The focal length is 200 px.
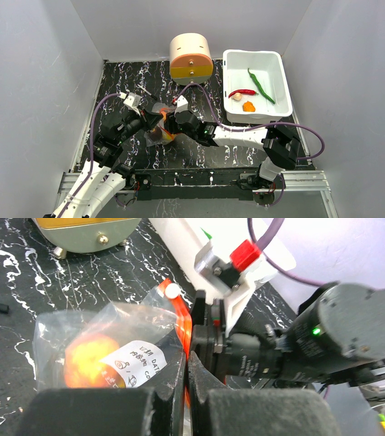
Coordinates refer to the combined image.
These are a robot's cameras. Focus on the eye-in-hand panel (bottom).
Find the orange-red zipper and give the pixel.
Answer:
(184, 320)

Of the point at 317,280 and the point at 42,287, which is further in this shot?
the point at 317,280

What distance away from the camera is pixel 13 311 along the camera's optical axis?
338 millimetres

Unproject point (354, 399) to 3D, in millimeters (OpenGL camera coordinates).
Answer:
(544, -232, -638)

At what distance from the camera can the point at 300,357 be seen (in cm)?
17.5

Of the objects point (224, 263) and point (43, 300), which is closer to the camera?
point (224, 263)

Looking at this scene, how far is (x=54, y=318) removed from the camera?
361 millimetres

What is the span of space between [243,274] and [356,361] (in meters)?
0.100

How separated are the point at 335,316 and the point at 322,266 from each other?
2.137 feet

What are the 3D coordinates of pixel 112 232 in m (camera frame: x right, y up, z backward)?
(-0.170, 0.214, -0.432)

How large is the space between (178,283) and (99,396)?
525 millimetres

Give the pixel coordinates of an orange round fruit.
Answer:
(86,361)

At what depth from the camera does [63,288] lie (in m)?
0.396

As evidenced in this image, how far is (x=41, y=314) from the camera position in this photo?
1.162 ft

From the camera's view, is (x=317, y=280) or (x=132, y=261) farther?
(x=317, y=280)

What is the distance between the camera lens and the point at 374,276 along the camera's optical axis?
1.889 feet

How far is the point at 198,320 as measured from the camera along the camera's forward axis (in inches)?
8.93

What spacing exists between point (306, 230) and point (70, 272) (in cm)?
71.2

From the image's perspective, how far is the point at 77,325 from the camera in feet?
1.221
